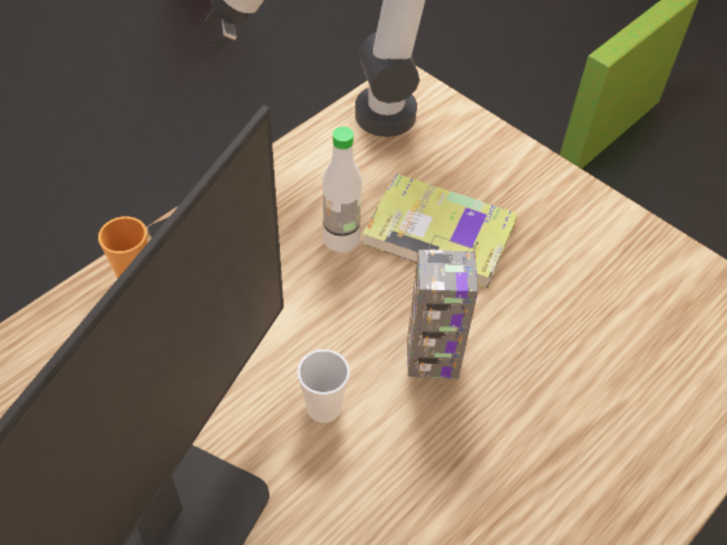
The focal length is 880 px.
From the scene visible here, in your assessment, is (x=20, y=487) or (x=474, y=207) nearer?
(x=20, y=487)

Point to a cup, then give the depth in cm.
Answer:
[122,240], 131.4 cm

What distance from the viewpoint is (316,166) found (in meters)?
1.51

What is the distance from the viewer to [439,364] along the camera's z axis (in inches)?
48.61

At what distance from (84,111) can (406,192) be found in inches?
60.28

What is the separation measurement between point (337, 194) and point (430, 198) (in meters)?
0.21

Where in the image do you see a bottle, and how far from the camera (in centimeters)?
[342,194], 129.3 centimeters

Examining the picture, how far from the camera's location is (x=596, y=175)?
8.284 ft

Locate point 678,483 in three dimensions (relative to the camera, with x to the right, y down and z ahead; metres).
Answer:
(0.418, 0.281, 1.179)

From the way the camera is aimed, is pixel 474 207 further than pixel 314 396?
Yes

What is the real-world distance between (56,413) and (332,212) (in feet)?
2.22

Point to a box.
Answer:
(441, 312)

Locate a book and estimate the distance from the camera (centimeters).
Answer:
[438,224], 140.7 centimeters

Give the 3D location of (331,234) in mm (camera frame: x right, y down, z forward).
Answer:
(-51, -59, 1374)

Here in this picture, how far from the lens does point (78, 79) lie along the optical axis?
8.903 feet

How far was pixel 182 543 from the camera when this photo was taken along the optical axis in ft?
3.60

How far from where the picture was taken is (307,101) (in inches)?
105.57

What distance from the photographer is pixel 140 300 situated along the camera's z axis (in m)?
0.78

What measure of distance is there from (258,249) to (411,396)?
37.0cm

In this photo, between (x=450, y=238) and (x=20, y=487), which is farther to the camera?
(x=450, y=238)

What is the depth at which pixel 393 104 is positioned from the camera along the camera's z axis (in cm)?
153.1
